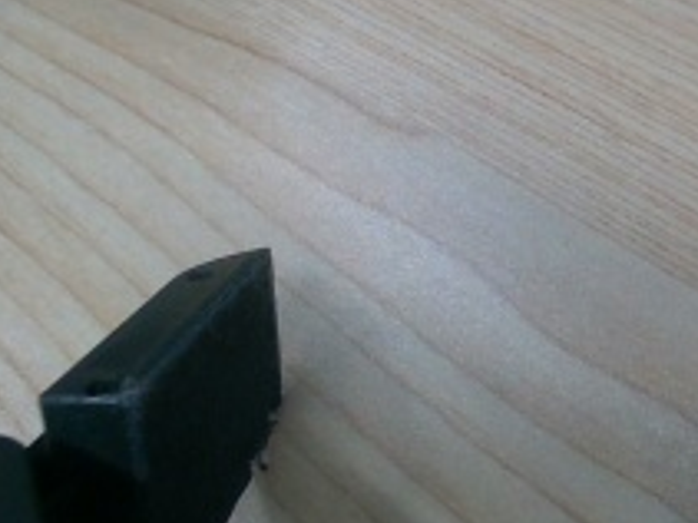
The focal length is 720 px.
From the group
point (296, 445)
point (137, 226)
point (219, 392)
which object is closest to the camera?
point (219, 392)

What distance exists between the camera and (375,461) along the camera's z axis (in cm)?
9.8

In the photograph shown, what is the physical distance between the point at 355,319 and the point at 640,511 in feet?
0.158

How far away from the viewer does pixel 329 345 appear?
0.108 meters

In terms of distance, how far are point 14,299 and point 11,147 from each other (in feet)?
0.100

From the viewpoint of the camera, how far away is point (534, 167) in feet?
0.382

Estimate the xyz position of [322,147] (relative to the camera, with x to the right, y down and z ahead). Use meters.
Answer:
(-0.004, -0.019, 0.125)

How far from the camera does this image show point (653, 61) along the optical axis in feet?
0.403

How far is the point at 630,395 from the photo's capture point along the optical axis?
9.6cm

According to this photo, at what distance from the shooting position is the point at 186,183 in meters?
0.126

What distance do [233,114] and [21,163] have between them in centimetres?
3.6

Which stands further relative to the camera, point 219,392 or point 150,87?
point 150,87

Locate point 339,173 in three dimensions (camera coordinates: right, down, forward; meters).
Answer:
(-0.001, -0.015, 0.122)

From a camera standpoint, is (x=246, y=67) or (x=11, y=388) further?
(x=246, y=67)

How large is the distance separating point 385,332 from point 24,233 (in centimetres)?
6.2

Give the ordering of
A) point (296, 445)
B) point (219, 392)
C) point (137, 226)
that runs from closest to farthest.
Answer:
point (219, 392) < point (296, 445) < point (137, 226)

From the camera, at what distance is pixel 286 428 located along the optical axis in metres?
0.103

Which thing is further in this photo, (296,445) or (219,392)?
(296,445)

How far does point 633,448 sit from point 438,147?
58 millimetres

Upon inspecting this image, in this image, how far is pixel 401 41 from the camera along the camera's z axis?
0.134m

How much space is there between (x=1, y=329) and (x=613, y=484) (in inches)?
3.64

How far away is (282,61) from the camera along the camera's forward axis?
136 mm

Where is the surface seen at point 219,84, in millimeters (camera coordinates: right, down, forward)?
(-22, -32, 136)
